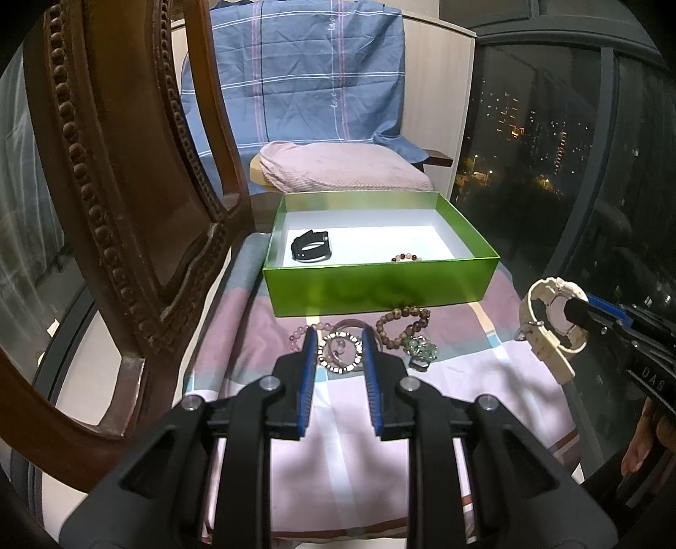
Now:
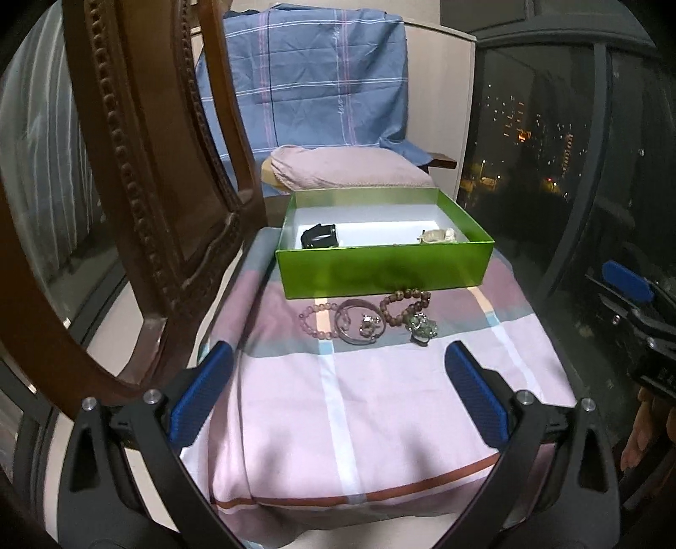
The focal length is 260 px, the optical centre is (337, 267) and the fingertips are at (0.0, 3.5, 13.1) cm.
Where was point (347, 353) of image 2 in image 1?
[342, 380]
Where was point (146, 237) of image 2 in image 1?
[115, 270]
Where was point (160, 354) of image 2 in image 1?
[142, 399]
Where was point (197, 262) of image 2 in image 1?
[177, 286]
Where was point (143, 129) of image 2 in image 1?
[108, 139]
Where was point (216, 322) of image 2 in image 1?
[200, 349]
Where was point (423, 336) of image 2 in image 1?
[423, 361]
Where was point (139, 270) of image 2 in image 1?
[110, 305]
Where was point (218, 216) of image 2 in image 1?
[200, 228]
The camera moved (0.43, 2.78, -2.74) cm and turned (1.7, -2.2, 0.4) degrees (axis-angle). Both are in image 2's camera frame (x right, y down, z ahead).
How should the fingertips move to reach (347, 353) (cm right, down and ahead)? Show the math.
Same point in image 1: (342, 380)
Lens distortion: too large to triangulate
Depth by eye ≈ 25.8 cm
Right of the camera ≈ 0.9 cm
Down from the camera ≈ 8.8 cm
Offset = (right, down, depth) − fingertips = (0.9, 8.8, 25.8) − (0.0, 3.5, 13.1) = (0.9, 5.3, 12.7) cm
Between the fingers? no
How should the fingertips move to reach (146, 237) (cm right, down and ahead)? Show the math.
Same point in image 1: (115, 270)
Lens distortion: too large to triangulate
Depth by eye ≈ 15.0 cm
Right of the camera ≈ -13.9 cm
Down from the camera ≈ -2.2 cm
Offset = (right, down, depth) − fingertips = (-13.9, -2.2, 15.0) − (0.0, 3.5, 13.1) = (-13.9, -5.7, 1.9) cm
Between the fingers? no
